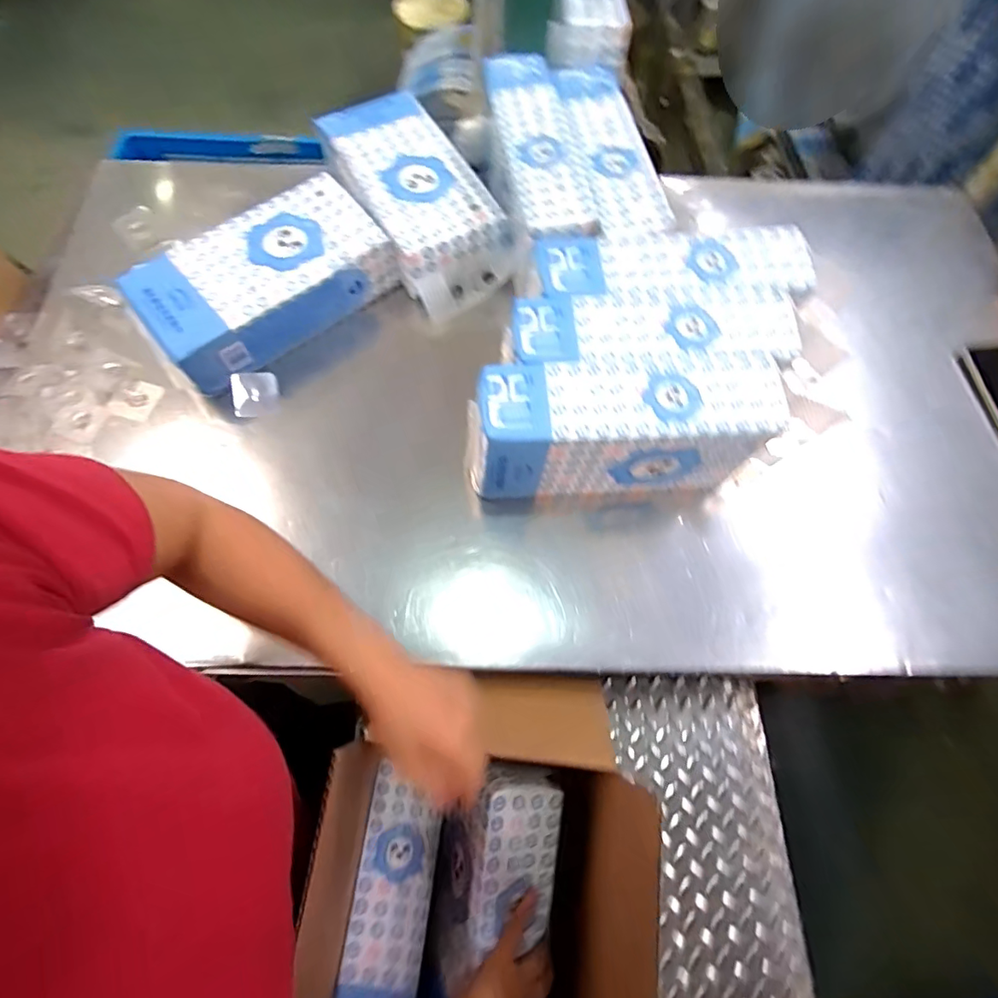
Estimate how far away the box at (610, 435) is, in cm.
58.9
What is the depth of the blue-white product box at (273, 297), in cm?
69.7
